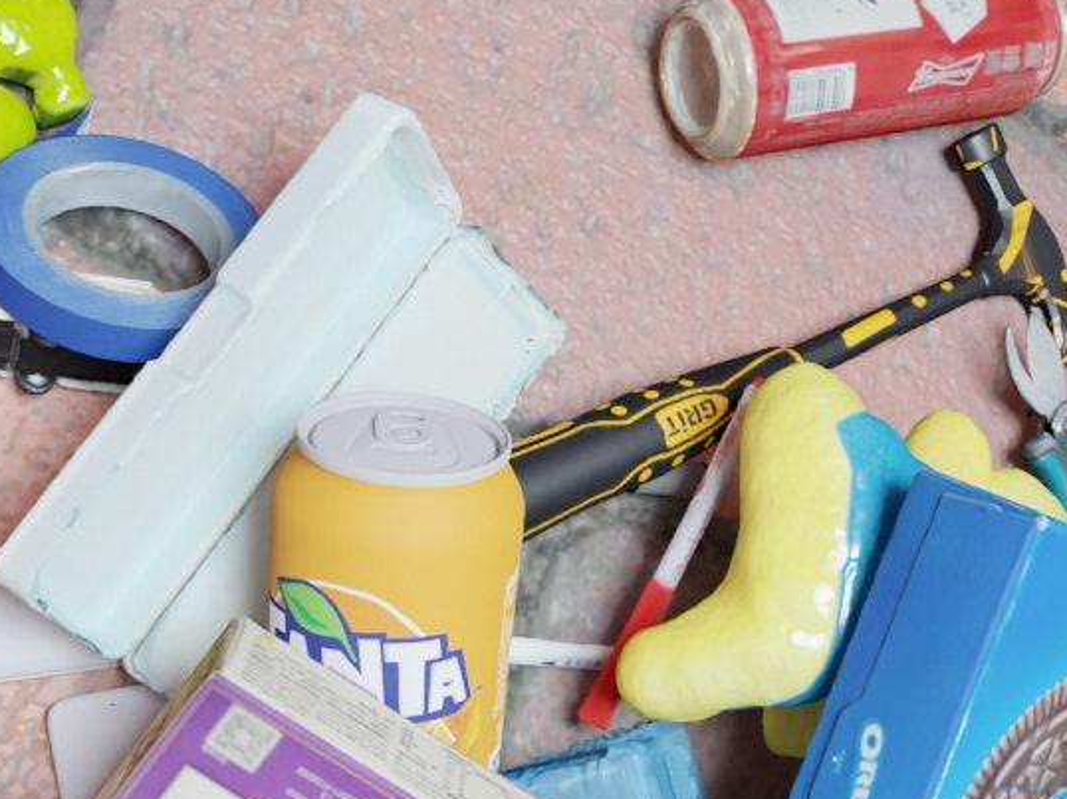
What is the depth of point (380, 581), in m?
0.56
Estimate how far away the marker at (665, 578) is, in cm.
66.9
